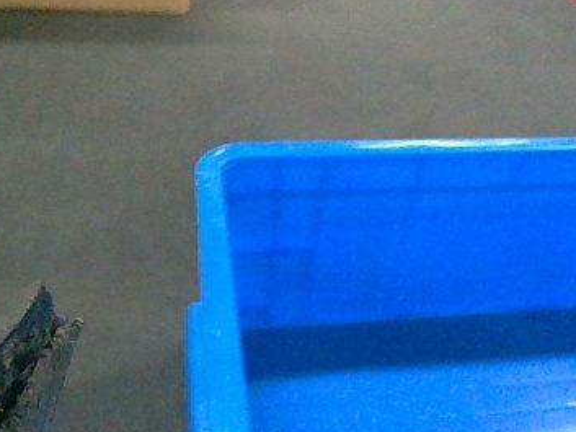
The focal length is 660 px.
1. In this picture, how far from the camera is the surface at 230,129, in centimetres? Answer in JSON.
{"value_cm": 74.4}
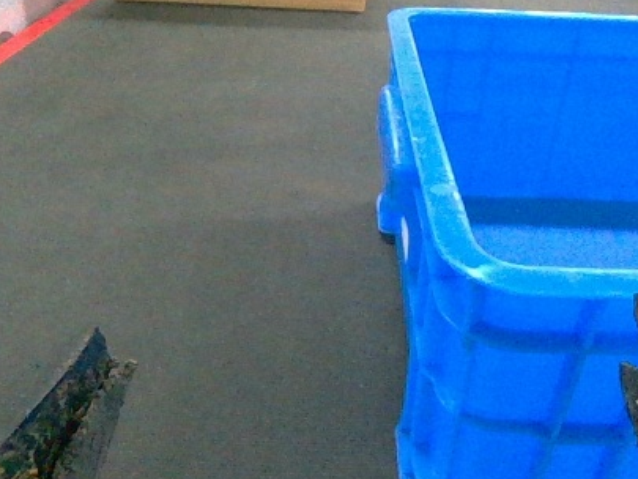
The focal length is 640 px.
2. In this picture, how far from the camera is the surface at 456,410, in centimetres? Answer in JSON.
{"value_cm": 25.0}
